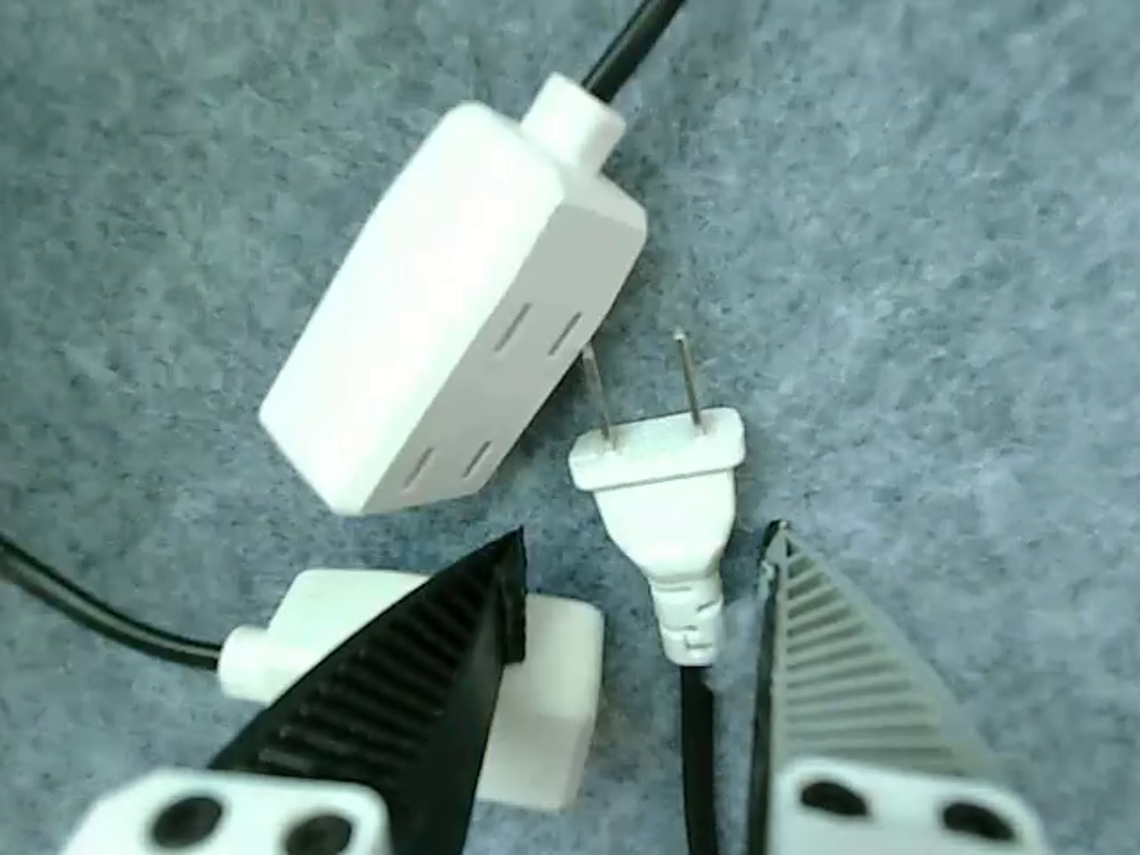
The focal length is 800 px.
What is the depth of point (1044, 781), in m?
0.134
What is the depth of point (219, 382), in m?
0.137
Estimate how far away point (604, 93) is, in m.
0.107
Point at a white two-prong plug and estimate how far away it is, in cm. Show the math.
Pixel: (659, 480)
Opposite edges: (576, 485), (733, 505)
Span in the image = √((733 − 576)² + (505 − 485)²) = 158 px
Physical span ≈ 2.4 cm
Depth = focal length × physical span ÷ span in the image = 800 × 2.4 ÷ 158 = 12.2 cm
